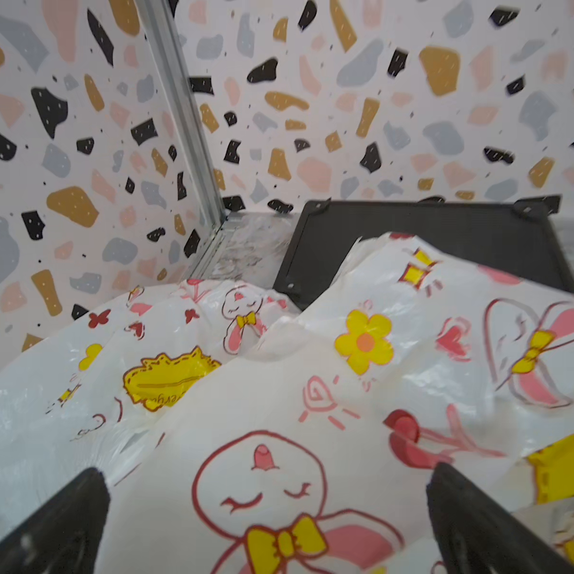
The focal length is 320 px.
### Operator question: is the printed plastic bag near x=159, y=351 on the right of the gripper? (yes/no)
no

### What is the forward (approach-axis) distance from the jaw tips to the printed plastic bag near x=159, y=351? No need to be exact.
0.18 meters

